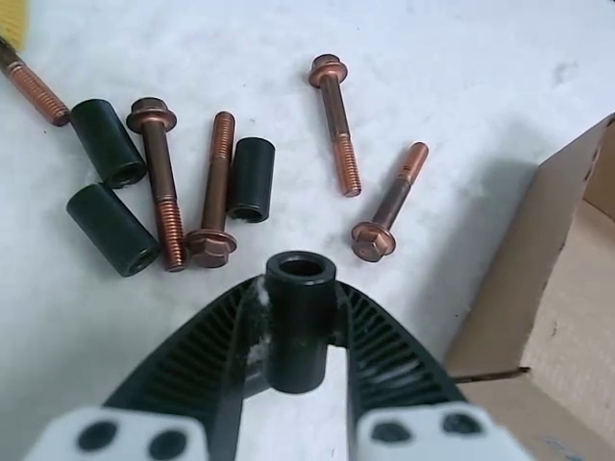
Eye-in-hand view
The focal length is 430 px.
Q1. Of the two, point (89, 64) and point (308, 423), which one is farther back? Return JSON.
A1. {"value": "point (89, 64)"}

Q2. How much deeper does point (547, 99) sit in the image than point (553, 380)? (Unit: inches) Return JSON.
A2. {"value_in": 3.3}

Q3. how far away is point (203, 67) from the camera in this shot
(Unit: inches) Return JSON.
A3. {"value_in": 8.8}

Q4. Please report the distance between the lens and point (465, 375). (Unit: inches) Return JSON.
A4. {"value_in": 6.8}

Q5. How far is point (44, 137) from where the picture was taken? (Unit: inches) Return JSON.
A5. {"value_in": 7.4}

